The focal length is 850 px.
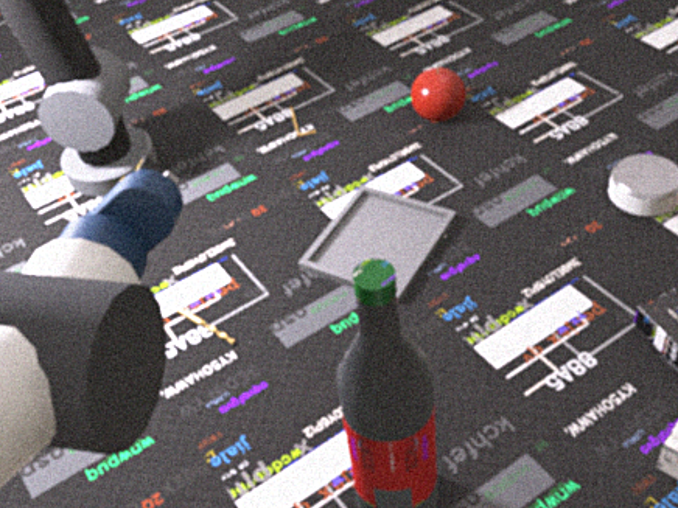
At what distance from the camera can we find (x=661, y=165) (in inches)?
40.82

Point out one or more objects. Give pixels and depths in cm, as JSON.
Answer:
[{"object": "tray", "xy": [378, 235], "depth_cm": 104.6}, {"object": "can", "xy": [646, 185], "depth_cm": 101.4}]

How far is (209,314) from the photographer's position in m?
0.984

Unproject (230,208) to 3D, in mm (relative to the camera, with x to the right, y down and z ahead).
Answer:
(-142, -59, 1114)

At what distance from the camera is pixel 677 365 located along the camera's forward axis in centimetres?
86.3

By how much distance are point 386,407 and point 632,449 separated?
0.304 metres

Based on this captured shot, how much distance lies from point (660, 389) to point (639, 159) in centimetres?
32.7

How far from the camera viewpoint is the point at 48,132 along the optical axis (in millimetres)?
1095

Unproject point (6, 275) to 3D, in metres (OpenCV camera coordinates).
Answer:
(-0.192, 0.013, 0.492)

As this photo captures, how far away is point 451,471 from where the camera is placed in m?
0.807

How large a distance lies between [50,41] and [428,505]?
69.4 centimetres

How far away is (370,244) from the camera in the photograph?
1035mm

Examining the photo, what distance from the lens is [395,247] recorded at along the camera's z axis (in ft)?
3.369

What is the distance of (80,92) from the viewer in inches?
41.30
